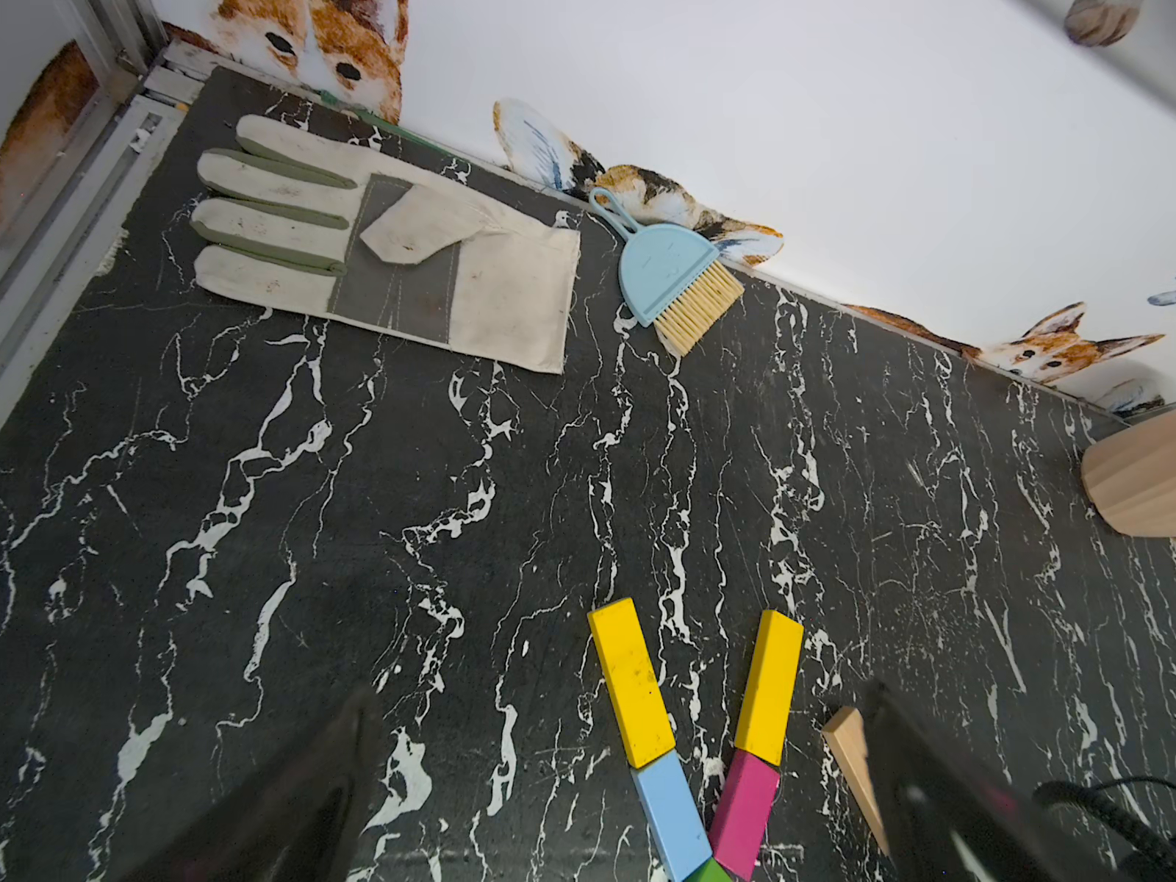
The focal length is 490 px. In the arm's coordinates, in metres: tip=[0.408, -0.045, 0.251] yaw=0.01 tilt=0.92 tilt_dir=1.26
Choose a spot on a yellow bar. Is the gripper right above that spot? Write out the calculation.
Yellow bar: pixel (634, 690)
Spot straight below the gripper: (477, 667)
Offset right in the image ≈ 0.096 m
Offset up in the image ≈ -0.014 m
Image right, in the arm's axes = (cos(yaw), sin(yaw)) = (cos(0.01), sin(0.01)) = (1.000, 0.010)
Image up, in the arm's axes = (-sin(yaw), cos(yaw)) = (-0.010, 1.000)
Move = offset right × image right + offset up × image up = 0.096 × (1.000, 0.010) + (-0.014) × (-0.010, 1.000) = (0.096, -0.013) m
Target = tip + move = (0.408, -0.045) + (0.096, -0.013) = (0.504, -0.058) m
Distance to move = √(0.096² + (-0.013)²) = 0.097 m
Lined up (within 0.02 m)? 0.097 ≥ 0.02, so no
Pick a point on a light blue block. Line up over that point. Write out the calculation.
Light blue block: pixel (673, 819)
Spot straight below the gripper: (477, 667)
Offset right in the image ≈ 0.121 m
Offset up in the image ≈ -0.080 m
Image right, in the arm's axes = (cos(yaw), sin(yaw)) = (cos(0.01), sin(0.01)) = (1.000, 0.010)
Image up, in the arm's axes = (-sin(yaw), cos(yaw)) = (-0.010, 1.000)
Move = offset right × image right + offset up × image up = 0.121 × (1.000, 0.010) + (-0.080) × (-0.010, 1.000) = (0.122, -0.079) m
Target = tip + move = (0.408, -0.045) + (0.122, -0.079) = (0.530, -0.124) m
Distance to move = √(0.122² + (-0.079)²) = 0.145 m
Lined up before moving (within 0.02 m)? 0.145 ≥ 0.02, so no
